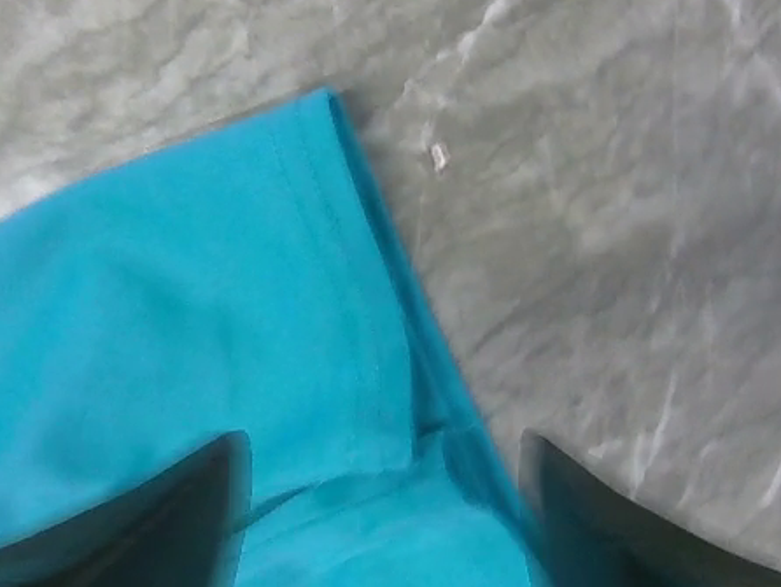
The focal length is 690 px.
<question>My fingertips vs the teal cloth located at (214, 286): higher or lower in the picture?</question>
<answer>In the picture, the fingertips appear lower than the teal cloth located at (214, 286).</answer>
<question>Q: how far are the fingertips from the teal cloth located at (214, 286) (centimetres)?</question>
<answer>Around 9.5 cm, I'd say.</answer>
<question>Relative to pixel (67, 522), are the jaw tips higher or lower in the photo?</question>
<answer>In the photo, the jaw tips appear higher than pixel (67, 522).</answer>
